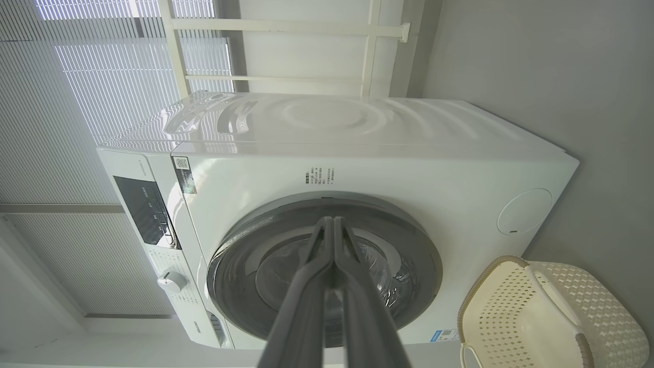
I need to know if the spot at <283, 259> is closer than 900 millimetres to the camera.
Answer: Yes.
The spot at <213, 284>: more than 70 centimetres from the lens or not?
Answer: No.
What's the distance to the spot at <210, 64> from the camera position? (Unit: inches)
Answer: 41.2 inches.
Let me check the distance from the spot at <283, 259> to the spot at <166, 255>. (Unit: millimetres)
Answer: 229 millimetres.
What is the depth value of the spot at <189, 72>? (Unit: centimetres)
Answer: 105.8 centimetres.
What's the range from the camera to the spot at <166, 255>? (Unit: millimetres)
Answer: 483 millimetres.
